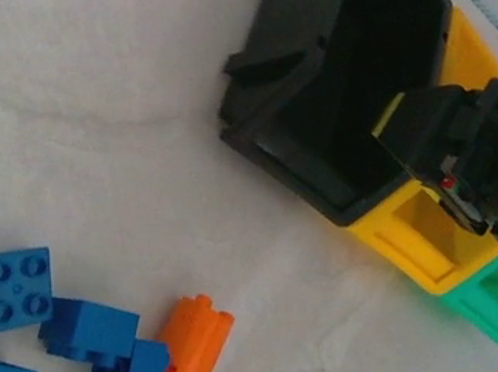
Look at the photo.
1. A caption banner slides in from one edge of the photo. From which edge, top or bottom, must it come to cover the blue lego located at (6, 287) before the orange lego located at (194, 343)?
Top.
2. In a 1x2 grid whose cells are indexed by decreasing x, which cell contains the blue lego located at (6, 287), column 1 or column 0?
Column 1.
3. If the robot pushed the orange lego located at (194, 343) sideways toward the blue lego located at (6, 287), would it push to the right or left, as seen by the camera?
Left.
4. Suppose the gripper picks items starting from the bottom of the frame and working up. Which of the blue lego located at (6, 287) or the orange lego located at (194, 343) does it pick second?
The blue lego.
